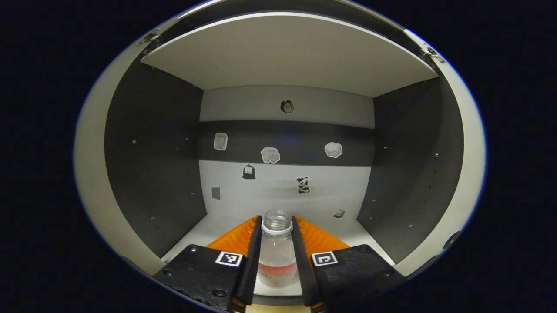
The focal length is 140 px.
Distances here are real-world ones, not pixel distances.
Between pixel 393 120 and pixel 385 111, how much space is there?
44mm

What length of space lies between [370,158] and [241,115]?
36.5 cm

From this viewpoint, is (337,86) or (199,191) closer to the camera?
(337,86)

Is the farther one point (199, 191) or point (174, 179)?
point (199, 191)

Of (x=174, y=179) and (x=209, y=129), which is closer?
(x=174, y=179)

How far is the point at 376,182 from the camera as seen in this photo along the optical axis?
295mm

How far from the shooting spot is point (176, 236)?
0.653 feet

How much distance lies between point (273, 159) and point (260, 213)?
0.171m

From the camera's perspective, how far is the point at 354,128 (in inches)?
12.49

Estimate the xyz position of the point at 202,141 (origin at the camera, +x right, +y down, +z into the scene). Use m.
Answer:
(-0.200, -0.054, 0.328)

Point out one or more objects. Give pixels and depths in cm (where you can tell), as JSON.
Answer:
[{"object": "bottle", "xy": [276, 254], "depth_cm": 10.9}, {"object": "shelf", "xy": [287, 52]}, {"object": "cabinet", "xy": [152, 174]}]

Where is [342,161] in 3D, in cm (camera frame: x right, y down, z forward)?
(16.4, 0.8, 32.8)

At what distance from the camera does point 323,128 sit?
0.319 metres

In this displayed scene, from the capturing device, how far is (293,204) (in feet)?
1.127

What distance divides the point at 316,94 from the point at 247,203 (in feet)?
1.204

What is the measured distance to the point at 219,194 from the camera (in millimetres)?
344

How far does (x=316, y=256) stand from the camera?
0.060 meters

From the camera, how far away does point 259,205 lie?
0.346 m
